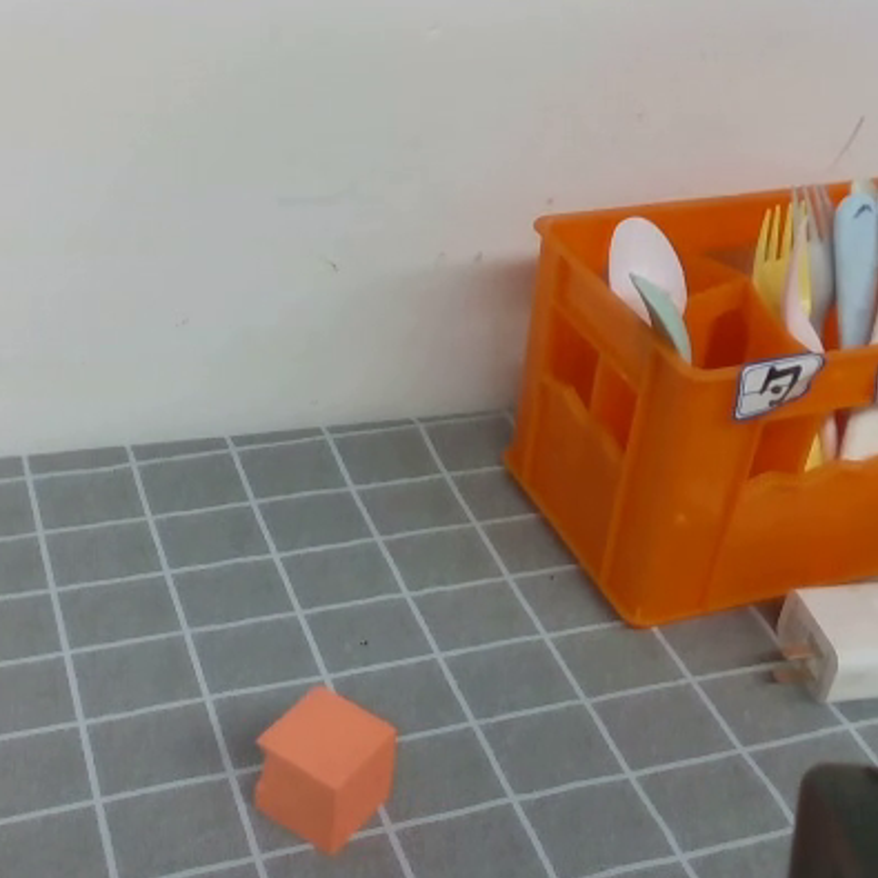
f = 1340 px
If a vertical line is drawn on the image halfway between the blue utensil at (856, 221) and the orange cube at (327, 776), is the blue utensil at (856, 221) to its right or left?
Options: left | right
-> right
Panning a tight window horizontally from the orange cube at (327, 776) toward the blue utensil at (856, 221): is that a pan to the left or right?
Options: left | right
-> right
